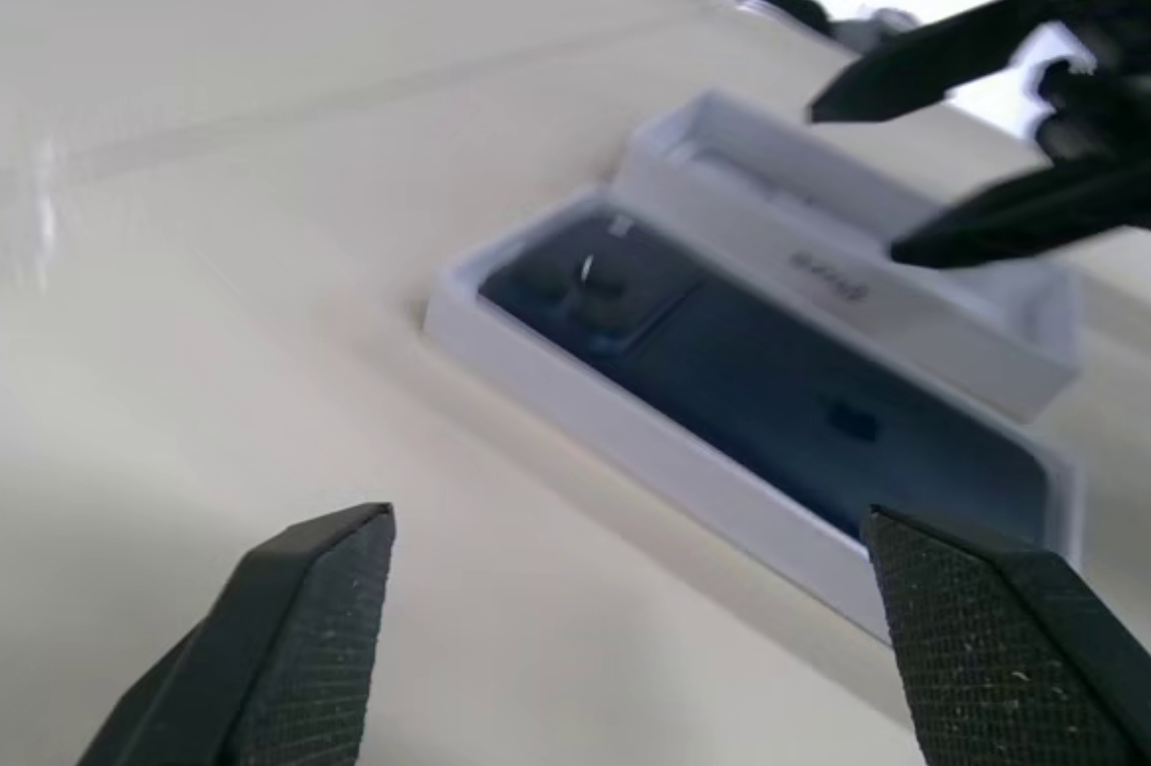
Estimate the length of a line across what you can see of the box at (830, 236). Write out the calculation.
Physical size ≈ 19.0 cm
Edges: (636, 134), (1078, 367)
Apparent size = √((1078 − 636)² + (367 − 134)²) = 500 px
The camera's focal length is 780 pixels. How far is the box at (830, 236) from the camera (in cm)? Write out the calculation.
Depth = focal length × physical size / apparent size = 780 × 19.0 / 500 = 29.6 cm
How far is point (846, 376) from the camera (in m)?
0.240
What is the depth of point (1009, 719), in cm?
7.0
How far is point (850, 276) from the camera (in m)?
0.300
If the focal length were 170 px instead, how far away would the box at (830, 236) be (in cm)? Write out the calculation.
Depth = focal length × physical size / apparent size = 170 × 19.0 / 500 = 6.5 cm
